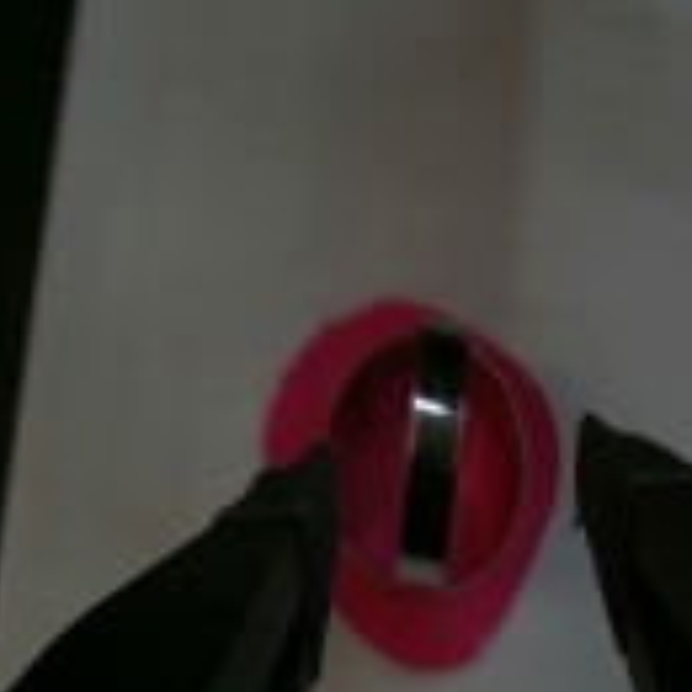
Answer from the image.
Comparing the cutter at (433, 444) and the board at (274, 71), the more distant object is the board.
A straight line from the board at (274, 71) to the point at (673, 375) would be 15.9 centimetres long.
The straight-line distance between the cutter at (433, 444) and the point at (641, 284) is 11.1 centimetres.
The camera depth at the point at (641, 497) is 11.1 centimetres.
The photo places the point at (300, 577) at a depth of 11.5 centimetres.
